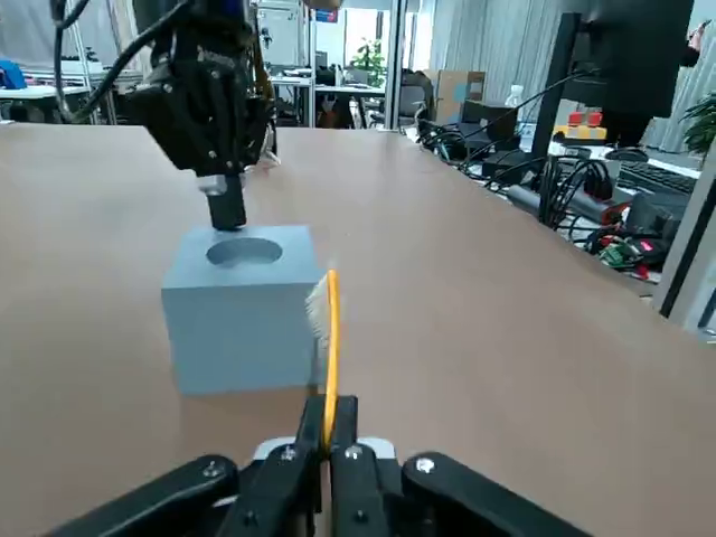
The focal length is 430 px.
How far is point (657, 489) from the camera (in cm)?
22.8
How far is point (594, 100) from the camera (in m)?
0.963
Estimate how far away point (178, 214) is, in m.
0.580
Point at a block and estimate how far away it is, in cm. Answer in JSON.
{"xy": [237, 288], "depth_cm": 24.2}
